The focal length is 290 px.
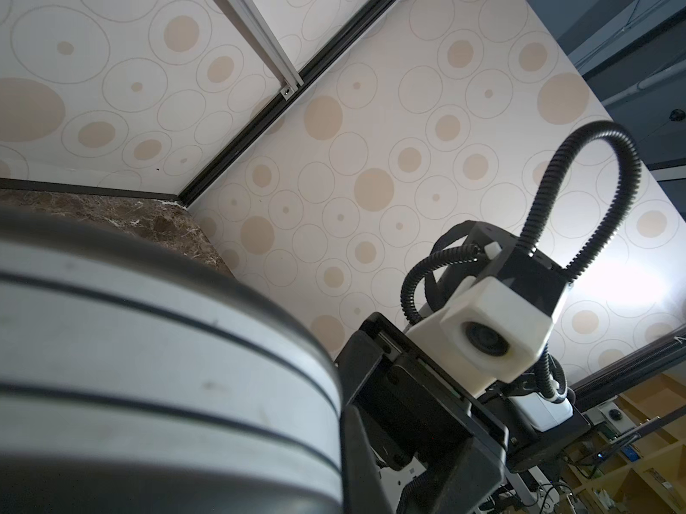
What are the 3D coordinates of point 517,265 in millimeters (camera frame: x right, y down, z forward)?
(75, 4, 128)

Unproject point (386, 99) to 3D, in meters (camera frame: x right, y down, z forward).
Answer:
(0.107, -0.376, 0.739)

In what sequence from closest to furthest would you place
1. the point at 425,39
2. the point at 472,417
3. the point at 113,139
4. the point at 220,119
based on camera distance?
the point at 472,417, the point at 113,139, the point at 220,119, the point at 425,39

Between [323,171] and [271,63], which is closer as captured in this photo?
[271,63]

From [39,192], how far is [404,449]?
61.6 centimetres

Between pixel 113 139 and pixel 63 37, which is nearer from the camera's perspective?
pixel 63 37

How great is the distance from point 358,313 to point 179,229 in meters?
0.51

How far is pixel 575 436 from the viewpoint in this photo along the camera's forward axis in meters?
0.40

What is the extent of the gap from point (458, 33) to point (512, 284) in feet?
2.62

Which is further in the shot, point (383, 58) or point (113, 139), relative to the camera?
point (383, 58)

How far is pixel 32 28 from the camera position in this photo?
31.7cm

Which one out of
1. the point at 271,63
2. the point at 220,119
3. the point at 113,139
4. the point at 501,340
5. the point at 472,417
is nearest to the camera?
the point at 501,340

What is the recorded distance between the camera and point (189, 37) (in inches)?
17.98

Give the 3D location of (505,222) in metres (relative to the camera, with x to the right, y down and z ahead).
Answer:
(0.403, -0.079, 0.740)

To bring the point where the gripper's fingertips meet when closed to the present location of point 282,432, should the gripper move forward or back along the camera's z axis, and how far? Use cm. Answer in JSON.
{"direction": "back", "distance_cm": 3.8}

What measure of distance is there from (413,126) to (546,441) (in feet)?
2.11

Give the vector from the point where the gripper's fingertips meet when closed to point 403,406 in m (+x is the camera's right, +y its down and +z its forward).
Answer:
(0.042, 0.035, 0.085)

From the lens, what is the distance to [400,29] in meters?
0.72

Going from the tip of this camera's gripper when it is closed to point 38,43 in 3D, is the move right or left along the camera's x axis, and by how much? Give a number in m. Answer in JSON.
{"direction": "left", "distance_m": 0.367}

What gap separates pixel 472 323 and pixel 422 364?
4.8cm

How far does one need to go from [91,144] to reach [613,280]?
114.8 centimetres

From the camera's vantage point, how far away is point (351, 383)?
0.496 feet

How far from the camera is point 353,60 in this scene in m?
0.74

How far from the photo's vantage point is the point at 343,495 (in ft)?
0.20

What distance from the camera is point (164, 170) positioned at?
67.8cm

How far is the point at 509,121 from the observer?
712mm

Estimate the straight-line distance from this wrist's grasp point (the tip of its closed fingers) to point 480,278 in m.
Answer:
0.09
